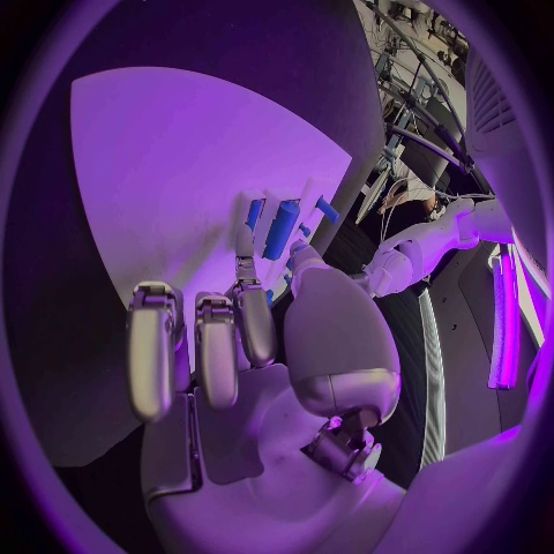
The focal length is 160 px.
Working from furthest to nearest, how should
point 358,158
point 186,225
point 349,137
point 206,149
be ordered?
point 358,158, point 349,137, point 186,225, point 206,149

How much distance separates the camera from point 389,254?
1.047 feet

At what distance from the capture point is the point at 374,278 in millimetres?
320

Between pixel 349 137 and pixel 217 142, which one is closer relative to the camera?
pixel 217 142

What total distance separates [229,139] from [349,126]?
21.6 cm

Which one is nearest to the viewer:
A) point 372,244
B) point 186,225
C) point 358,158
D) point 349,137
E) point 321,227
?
point 186,225

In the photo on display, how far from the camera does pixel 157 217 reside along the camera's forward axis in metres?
0.081

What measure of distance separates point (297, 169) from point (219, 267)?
125 millimetres

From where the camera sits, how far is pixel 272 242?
17.4cm

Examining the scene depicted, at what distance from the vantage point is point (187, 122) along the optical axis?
0.062 m

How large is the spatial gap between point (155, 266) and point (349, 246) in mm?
2232

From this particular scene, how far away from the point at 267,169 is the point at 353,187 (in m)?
0.438

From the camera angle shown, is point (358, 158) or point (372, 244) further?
point (372, 244)

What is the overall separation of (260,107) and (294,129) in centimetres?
4.8

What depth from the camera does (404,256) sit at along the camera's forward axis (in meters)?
0.290

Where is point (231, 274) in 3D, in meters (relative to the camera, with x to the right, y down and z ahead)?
(-0.052, -0.002, 0.194)

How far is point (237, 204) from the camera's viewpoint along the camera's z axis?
0.131 m

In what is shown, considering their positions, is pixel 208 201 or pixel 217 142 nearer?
pixel 217 142

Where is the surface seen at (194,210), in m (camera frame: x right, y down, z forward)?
(-0.057, -0.038, 0.101)

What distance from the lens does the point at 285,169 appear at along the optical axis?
148 mm

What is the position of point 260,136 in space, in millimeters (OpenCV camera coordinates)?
(-9, -87, 103)

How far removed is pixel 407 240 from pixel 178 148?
1.528 ft

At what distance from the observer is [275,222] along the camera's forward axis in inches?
6.17
